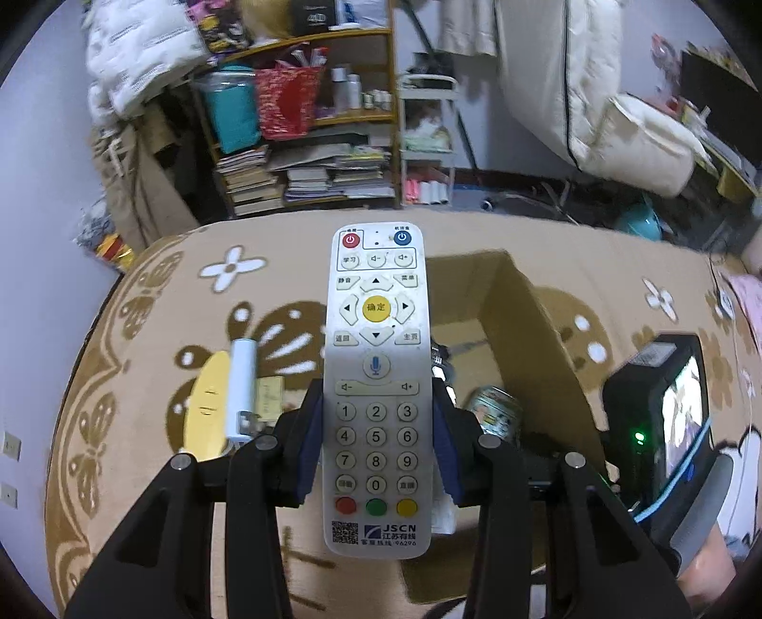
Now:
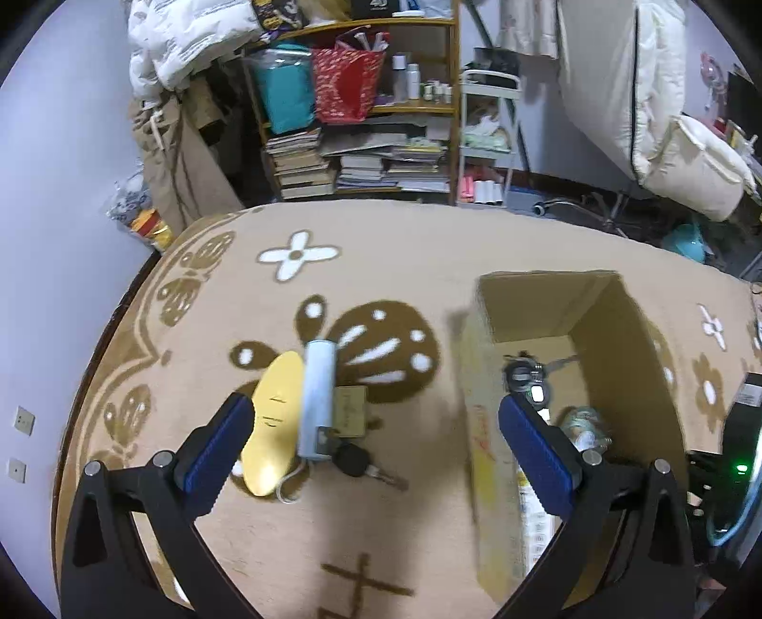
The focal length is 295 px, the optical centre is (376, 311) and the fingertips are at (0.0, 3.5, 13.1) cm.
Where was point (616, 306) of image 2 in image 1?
[510, 285]
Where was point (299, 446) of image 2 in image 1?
[226, 429]
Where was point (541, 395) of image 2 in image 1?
[443, 376]
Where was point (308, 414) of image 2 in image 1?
[232, 401]
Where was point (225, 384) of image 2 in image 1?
[171, 383]
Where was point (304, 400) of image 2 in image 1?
[229, 390]
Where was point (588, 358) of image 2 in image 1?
[496, 339]
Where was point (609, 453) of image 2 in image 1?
[525, 431]
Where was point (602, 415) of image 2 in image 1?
[511, 394]
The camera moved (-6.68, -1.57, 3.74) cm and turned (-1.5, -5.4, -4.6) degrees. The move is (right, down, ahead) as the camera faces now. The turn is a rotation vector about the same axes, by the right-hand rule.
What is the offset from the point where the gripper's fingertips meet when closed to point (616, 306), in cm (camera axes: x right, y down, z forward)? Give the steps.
Same point in image 1: (510, 285)
Lens distortion: too large to triangulate
Depth by eye: about 19.8 cm
Right of the camera: about 21.3 cm
Down from the camera: about -0.4 cm
Offset = (right, down, depth) - fingertips = (21.3, -0.4, 19.8) - (0.0, 3.5, 13.1) = (21.3, -3.9, 6.7) cm
Between the fingers? no
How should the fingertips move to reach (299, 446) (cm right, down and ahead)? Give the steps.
Same point in image 1: (226, 429)
Lens distortion: too large to triangulate
Depth by eye: about 22.5 cm
Right of the camera: about -6.6 cm
Down from the camera: about 11.4 cm
Offset = (right, down, depth) - fingertips = (-6.6, 11.4, 22.5) - (0.0, 3.5, 13.1) = (-6.6, 7.9, 9.4) cm
Between the fingers? no
